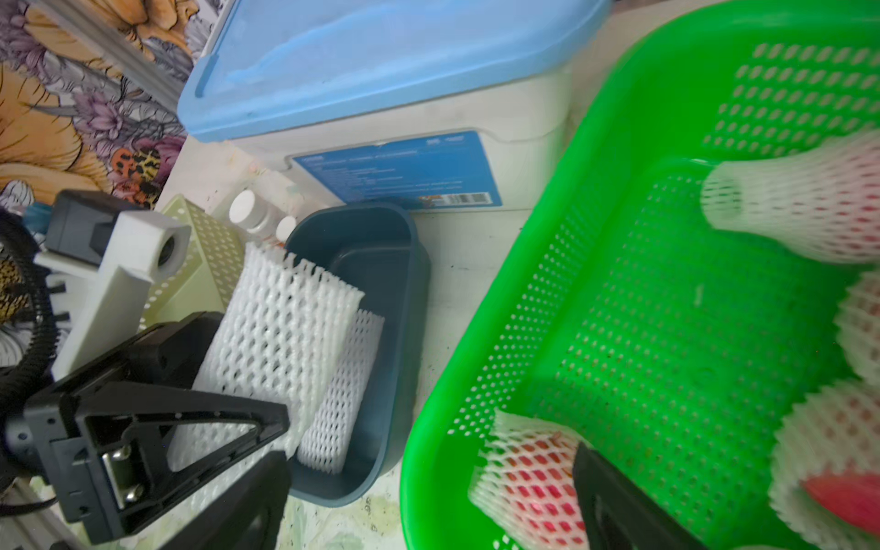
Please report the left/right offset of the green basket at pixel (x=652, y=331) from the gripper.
About 16.7cm to the right, I think.
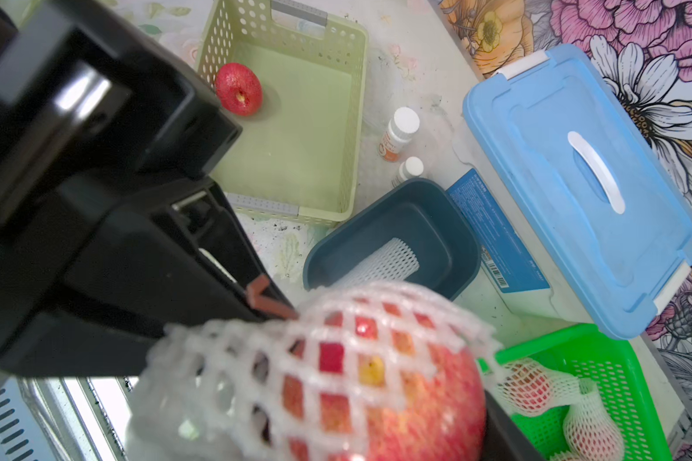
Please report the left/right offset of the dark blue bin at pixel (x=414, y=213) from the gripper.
About 6.0cm to the right, I think.
